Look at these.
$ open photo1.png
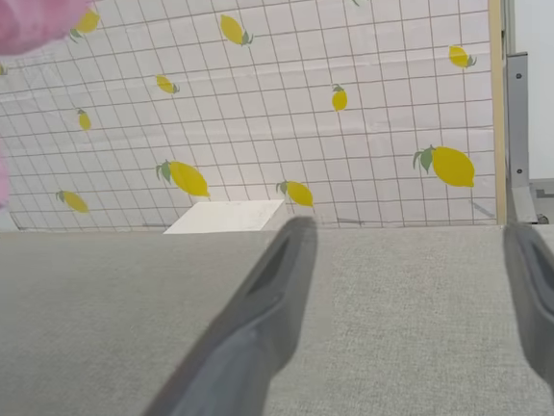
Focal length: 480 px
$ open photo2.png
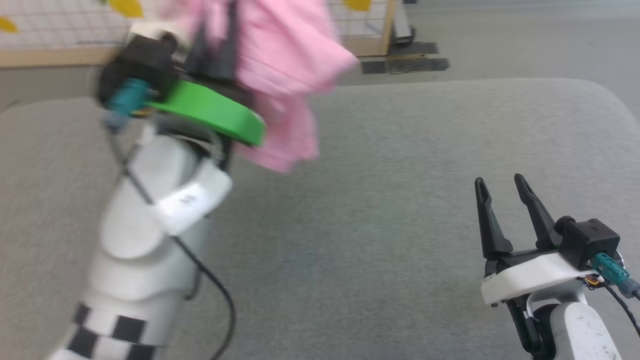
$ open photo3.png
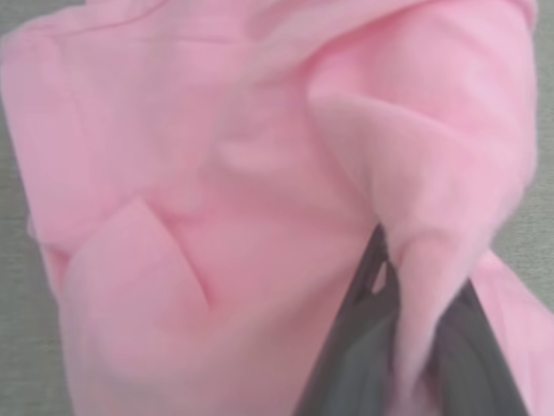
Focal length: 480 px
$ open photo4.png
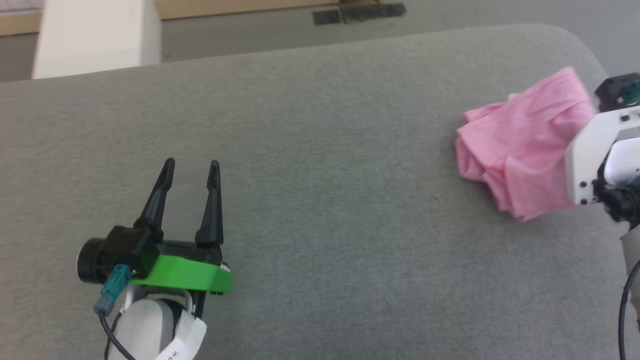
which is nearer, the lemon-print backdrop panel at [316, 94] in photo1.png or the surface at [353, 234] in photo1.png The surface at [353, 234] in photo1.png.
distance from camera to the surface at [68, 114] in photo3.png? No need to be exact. 17 cm.
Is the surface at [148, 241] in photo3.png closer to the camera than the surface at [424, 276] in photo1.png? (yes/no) Yes.
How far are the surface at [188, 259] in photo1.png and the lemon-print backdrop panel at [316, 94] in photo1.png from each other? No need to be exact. 51 cm.
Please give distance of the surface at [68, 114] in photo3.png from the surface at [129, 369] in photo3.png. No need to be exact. 9 cm.
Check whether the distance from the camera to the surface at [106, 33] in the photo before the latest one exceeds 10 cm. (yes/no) Yes.
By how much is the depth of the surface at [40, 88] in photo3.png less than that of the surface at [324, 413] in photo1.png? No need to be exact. 9 cm.
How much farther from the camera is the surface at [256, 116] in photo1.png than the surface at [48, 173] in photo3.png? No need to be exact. 80 cm.
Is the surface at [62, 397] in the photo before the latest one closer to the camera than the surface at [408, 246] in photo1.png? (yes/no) Yes.
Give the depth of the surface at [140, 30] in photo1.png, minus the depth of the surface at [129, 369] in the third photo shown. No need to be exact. 84 cm.
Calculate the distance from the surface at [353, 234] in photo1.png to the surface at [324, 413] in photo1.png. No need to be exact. 20 cm.
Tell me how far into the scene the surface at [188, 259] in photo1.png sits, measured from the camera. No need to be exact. 48 cm.
